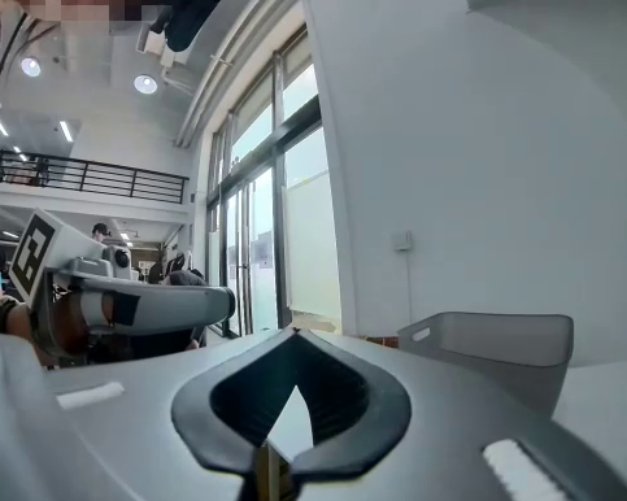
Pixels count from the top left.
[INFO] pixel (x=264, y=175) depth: 240 centimetres
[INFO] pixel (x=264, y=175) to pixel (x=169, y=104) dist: 442 centimetres
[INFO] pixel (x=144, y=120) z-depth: 346 centimetres
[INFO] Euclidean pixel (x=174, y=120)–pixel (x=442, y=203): 643 centimetres
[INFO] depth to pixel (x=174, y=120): 400 centimetres
